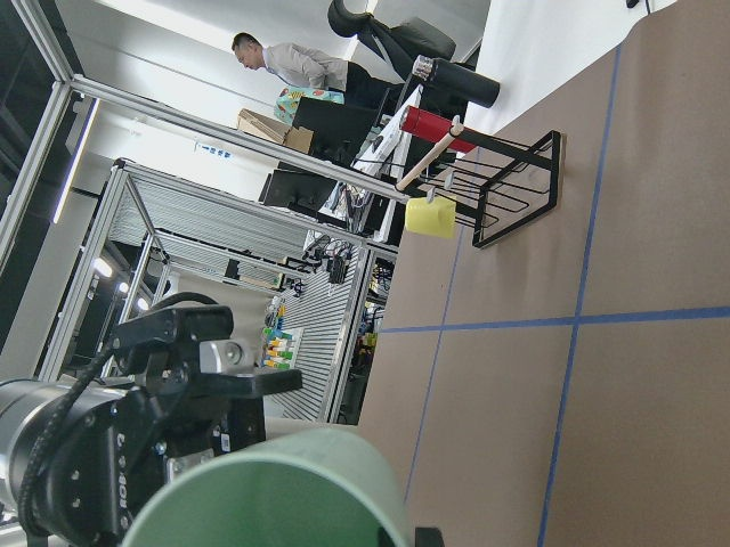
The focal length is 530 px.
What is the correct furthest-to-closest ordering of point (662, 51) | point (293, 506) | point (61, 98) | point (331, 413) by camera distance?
point (331, 413) → point (61, 98) → point (662, 51) → point (293, 506)

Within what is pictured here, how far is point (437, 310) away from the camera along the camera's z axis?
1.092 m

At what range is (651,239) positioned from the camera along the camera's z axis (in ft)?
1.895

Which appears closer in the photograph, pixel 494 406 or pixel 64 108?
pixel 494 406

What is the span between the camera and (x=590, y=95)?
2.529ft

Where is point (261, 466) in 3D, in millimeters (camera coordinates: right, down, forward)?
(-37, 70, 188)

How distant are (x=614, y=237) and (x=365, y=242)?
1464 mm

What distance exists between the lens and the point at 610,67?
0.740 m

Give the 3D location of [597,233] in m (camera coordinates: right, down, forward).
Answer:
(0.295, -0.049, 0.670)

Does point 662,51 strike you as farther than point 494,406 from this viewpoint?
No

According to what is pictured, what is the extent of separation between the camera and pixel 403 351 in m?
1.222

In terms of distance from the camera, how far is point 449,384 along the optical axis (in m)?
0.948

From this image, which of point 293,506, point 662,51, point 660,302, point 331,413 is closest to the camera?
point 293,506

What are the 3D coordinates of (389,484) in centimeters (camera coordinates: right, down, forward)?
(0.7, 6.3, 15.4)

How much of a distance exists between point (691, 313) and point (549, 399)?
22.3 cm

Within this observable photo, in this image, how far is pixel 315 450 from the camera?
144 millimetres

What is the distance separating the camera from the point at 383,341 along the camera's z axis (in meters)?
1.371

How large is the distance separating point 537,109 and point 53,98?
42.90 inches

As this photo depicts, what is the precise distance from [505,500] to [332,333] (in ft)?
4.858

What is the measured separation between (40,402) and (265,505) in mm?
175

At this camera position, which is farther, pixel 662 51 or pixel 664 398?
pixel 662 51

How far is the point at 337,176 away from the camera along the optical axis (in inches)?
56.22

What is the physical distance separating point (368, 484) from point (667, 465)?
46.4 centimetres
